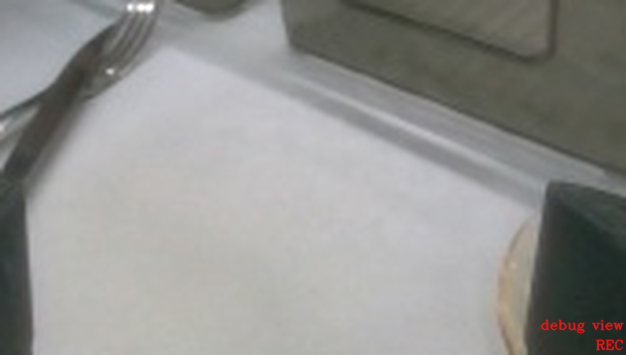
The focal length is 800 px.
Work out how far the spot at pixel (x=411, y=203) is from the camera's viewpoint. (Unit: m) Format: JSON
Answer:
{"estimate_m": 0.250}
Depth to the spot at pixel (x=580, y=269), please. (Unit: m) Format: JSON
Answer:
{"estimate_m": 0.095}
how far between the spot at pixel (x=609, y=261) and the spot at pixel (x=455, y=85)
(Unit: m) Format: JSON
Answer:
{"estimate_m": 0.183}
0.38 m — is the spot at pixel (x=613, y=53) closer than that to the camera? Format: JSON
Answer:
{"estimate": true}
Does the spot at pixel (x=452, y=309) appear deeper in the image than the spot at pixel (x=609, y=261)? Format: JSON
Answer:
{"estimate": true}
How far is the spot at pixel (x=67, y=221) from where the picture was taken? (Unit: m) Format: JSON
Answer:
{"estimate_m": 0.261}
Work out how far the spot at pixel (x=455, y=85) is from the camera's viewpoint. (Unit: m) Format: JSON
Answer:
{"estimate_m": 0.268}
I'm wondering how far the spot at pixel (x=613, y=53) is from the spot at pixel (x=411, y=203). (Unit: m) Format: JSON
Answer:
{"estimate_m": 0.070}
